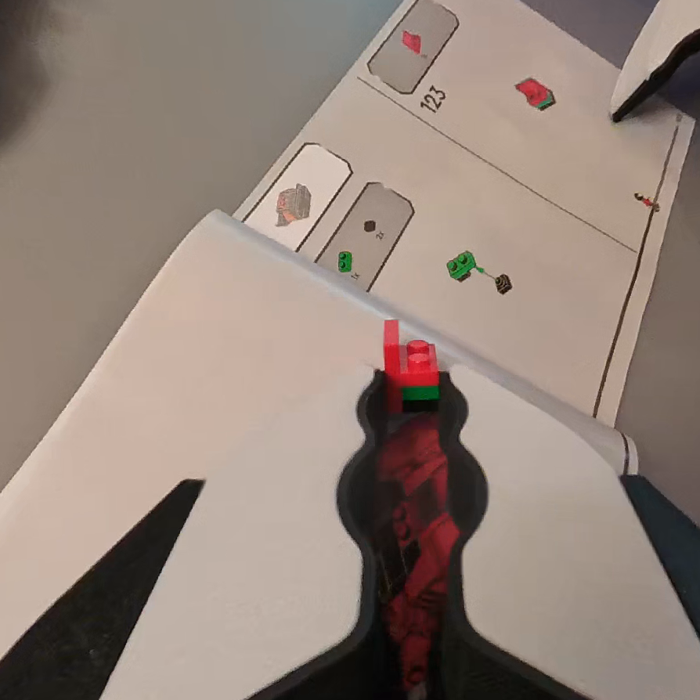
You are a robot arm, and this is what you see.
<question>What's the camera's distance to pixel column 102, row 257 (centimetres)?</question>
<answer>16.8 cm</answer>
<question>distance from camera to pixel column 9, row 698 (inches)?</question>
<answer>2.6 in</answer>
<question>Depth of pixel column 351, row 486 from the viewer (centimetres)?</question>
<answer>9.4 cm</answer>
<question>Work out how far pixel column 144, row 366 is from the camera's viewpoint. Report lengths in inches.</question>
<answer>5.6 in</answer>
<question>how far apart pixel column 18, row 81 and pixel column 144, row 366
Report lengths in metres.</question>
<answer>0.096 m</answer>
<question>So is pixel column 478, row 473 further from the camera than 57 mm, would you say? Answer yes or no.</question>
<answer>yes</answer>
